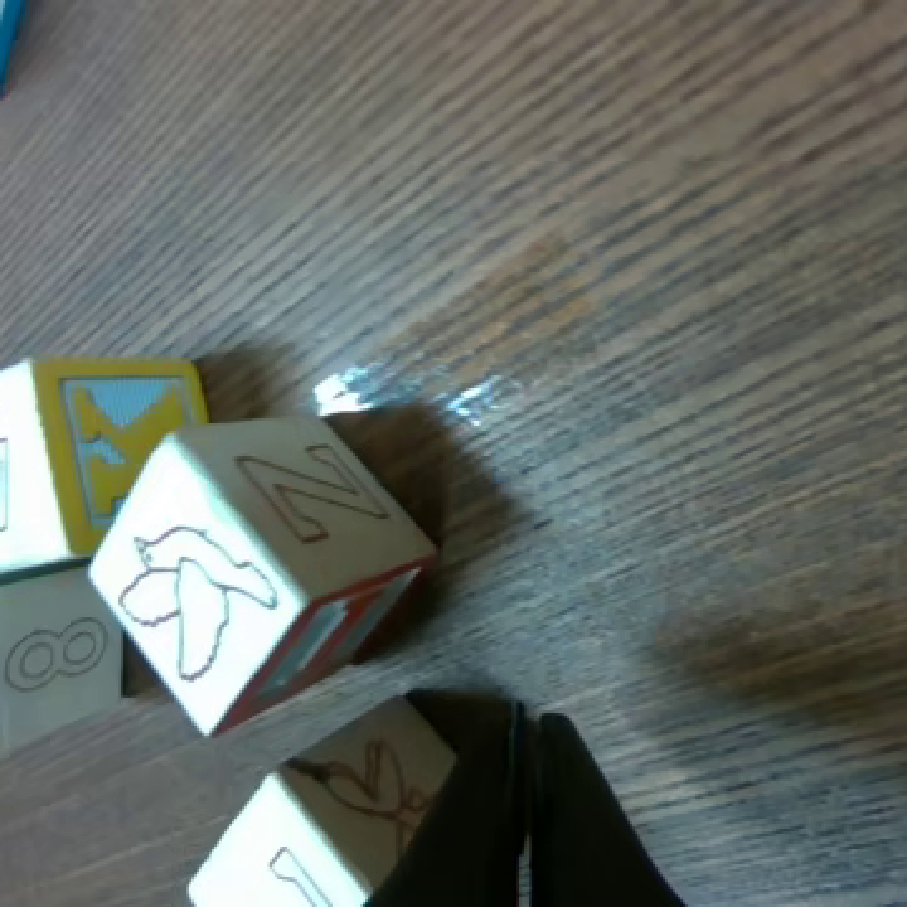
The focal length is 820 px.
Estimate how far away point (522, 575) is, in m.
0.12
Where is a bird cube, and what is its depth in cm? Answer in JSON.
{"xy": [49, 429], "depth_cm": 11.7}
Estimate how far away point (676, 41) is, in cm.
9.9
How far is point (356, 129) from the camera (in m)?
0.12
